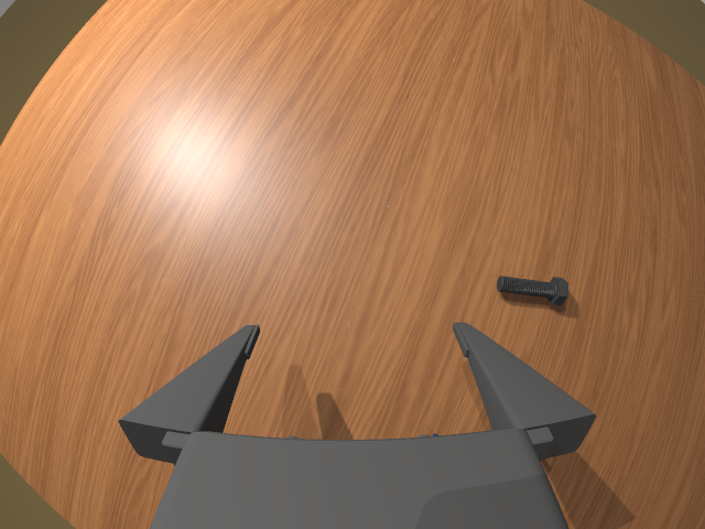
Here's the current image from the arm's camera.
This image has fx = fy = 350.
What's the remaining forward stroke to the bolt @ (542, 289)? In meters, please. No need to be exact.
0.03
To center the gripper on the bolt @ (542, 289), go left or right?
right
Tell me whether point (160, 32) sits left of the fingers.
Yes
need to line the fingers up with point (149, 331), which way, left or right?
left
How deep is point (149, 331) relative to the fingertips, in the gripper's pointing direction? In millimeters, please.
29
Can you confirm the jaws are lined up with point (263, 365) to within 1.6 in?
No
